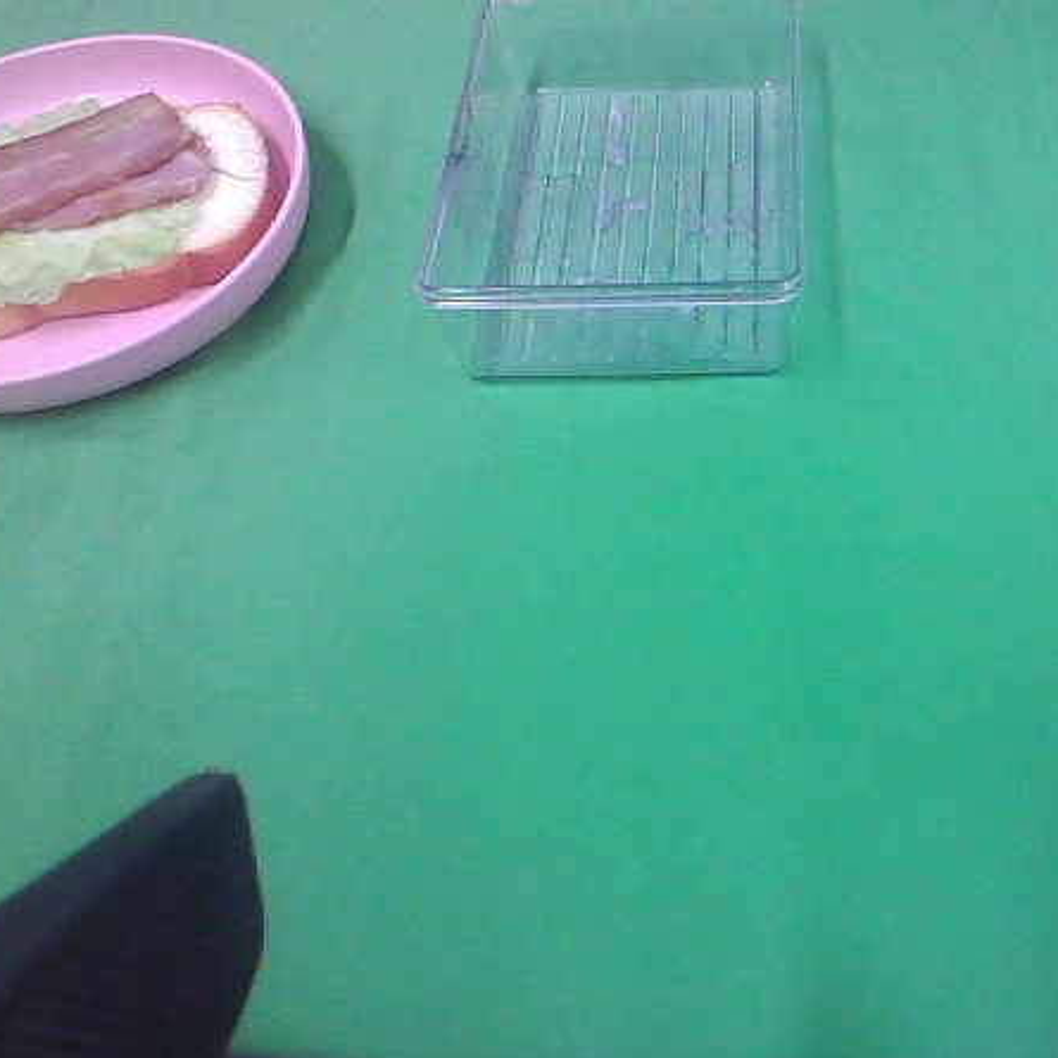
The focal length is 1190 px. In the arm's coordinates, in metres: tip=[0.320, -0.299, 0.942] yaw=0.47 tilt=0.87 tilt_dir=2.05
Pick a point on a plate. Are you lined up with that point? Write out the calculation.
Plate: at (74, 357)
Spot straight below the gripper: (683, 1049)
Gap right in the image: about -0.230 m
Gap up in the image: about 0.247 m
Image right, in the arm's axes = (cos(yaw), sin(yaw)) = (cos(0.47), sin(0.47)) = (0.892, 0.453)
Image up, in the arm's axes = (-sin(yaw), cos(yaw)) = (-0.453, 0.892)
Move = gap right * image right + gap up * image up = -0.230 * (0.892, 0.453) + 0.247 * (-0.453, 0.892) = (-0.317, 0.116) m
Goal = tip + move = (0.320, -0.299) + (-0.317, 0.116) = (0.003, -0.183) m
Distance to move = sqrt((-0.317)^2 + 0.116^2) = 0.338 m
Lined up (within 0.02 m)? 0.338 >= 0.02, so no
